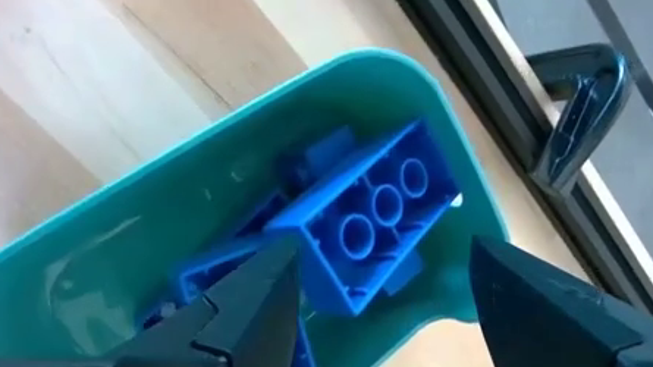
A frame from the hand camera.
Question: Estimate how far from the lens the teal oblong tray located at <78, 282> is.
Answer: approx. 170 mm

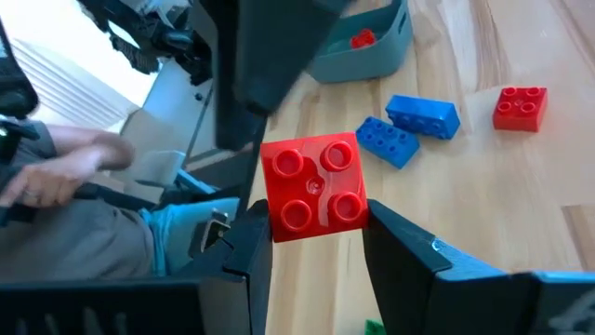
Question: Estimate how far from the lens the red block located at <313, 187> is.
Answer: approx. 94 mm

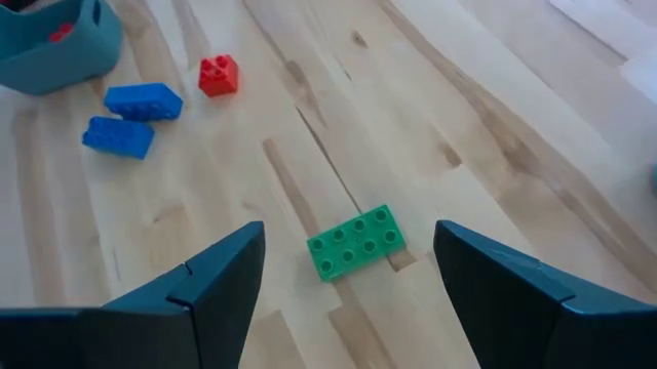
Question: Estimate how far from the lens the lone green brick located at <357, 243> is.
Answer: approx. 230 mm

